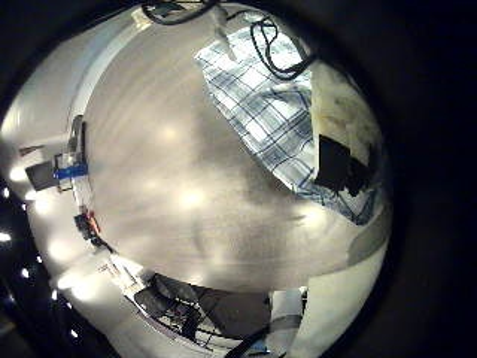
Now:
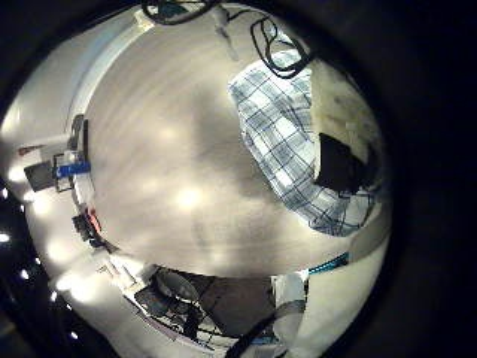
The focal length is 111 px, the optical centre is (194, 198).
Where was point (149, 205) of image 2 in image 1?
[147, 208]
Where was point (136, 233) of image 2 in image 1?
[134, 235]
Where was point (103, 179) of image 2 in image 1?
[101, 181]
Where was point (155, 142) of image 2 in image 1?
[152, 144]
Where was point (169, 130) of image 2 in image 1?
[165, 131]
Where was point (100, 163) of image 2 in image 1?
[98, 165]
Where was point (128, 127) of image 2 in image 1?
[125, 128]
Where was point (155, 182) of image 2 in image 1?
[152, 185]
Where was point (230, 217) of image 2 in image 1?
[229, 222]
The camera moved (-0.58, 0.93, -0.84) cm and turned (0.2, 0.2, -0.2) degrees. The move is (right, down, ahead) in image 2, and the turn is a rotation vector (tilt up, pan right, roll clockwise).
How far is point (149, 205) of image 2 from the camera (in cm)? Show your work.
Match in image 1: (147, 208)
Lens distortion: small
With the camera's turn undone = (147, 208) rotated by (-0.2, -0.2, 0.2) degrees = (146, 208)
Parallax in x = 146 − 149 = -3 px, too small to triangulate
Depth by eye ≈ 32.1 cm
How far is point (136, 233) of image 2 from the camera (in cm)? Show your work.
Match in image 1: (134, 235)
Lens distortion: too large to triangulate
Depth by eye ≈ 41.2 cm
